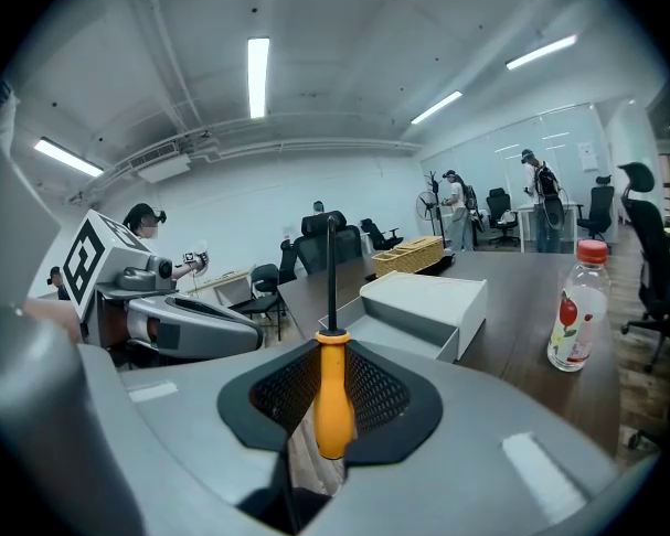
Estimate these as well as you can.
depth to the orange-handled screwdriver at [333, 402]: 0.3 feet.
range the orange-handled screwdriver at [333, 402] to the spot at pixel [374, 131]: 14.9 feet.
farther one between the spot at pixel [474, 236] and the spot at pixel [302, 258]: The spot at pixel [474, 236].
measured depth of the spot at pixel [382, 135]: 10.6 feet.
deeper of the spot at pixel [374, 131] and the spot at pixel [456, 321]: The spot at pixel [374, 131].
range to the spot at pixel [431, 117]: 9.4 feet.
distance from camera to the spot at pixel [458, 353]: 0.7 feet.
